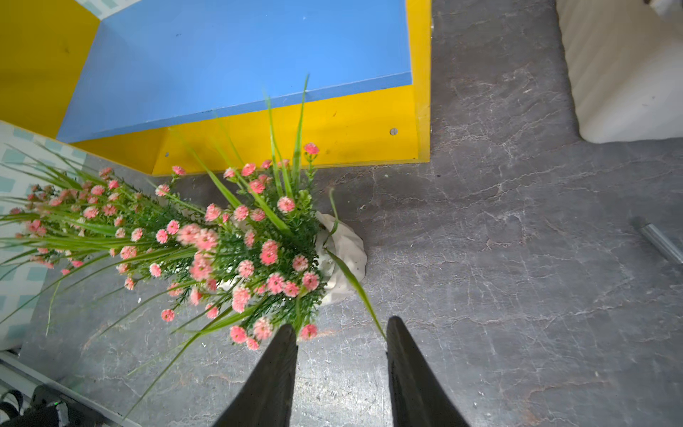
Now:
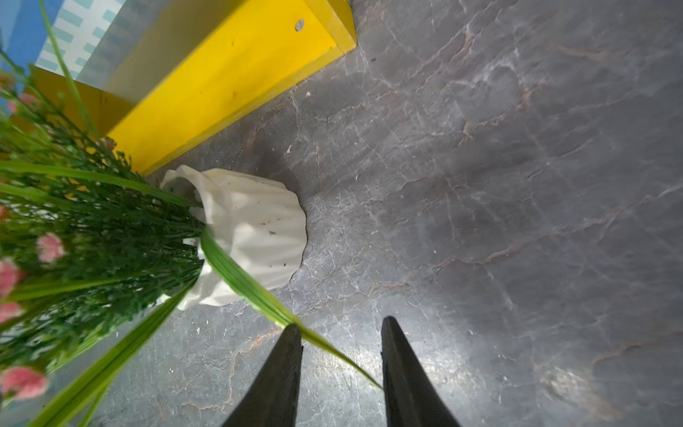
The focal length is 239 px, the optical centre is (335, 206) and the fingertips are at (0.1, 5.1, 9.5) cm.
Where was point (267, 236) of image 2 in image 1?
[355, 271]
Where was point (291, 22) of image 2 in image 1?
[387, 126]
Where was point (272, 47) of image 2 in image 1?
[368, 135]
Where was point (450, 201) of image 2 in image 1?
[470, 282]
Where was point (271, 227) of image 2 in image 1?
[358, 265]
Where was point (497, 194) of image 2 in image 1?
[498, 286]
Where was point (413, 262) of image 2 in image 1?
[439, 312]
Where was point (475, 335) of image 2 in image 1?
[470, 365]
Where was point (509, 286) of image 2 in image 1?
[495, 341]
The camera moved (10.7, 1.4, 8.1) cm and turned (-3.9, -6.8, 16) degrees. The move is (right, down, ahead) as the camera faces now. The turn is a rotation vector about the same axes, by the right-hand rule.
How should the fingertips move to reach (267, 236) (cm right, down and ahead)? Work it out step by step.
Same point in image 1: (355, 271)
Lens distortion: small
Corrected for the turn = (355, 271) rotated by (3.9, 6.8, -16) degrees = (398, 243)
Shift in x = 398 - 267 = 131 px
Pixels from centre = 398 - 335 = 63 px
Depth = (focal length × move right - pixels from centre × move ahead) / shift = (239 × 10.7 - 63 × 8.1) / 131 = (2557.3 - 510.3) / 131 = 2047 / 131 = 15.6 cm
Right of the camera ≈ -4.5 cm
Down from the camera ≈ 1.8 cm
From the fingertips = (right, down, depth) - fingertips = (-4.5, 1.8, 15.6) - (0.1, 5.1, 9.5) = (-4.6, -3.3, 6.1) cm
Would closing now pinch that exact spot? no
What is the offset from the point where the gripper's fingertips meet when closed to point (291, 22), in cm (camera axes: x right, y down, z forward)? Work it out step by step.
Same point in image 1: (387, 126)
Lens distortion: small
Corrected for the turn = (387, 126) rotated by (3.9, 6.8, -16) degrees = (391, 89)
Shift in x = 391 - 291 = 100 px
Pixels from centre = 391 - 335 = 56 px
Depth = (focal length × move right - pixels from centre × move ahead) / shift = (239 × 10.7 - 56 × 8.1) / 100 = (2557.3 - 453.6) / 100 = 2103.7 / 100 = 21.0 cm
Right of the camera ≈ -3.9 cm
Down from the camera ≈ -15.0 cm
From the fingertips = (right, down, depth) - fingertips = (-3.9, -15.0, 21.0) - (0.1, 5.1, 9.5) = (-4.0, -20.1, 11.5) cm
Would closing now pinch that exact spot? no
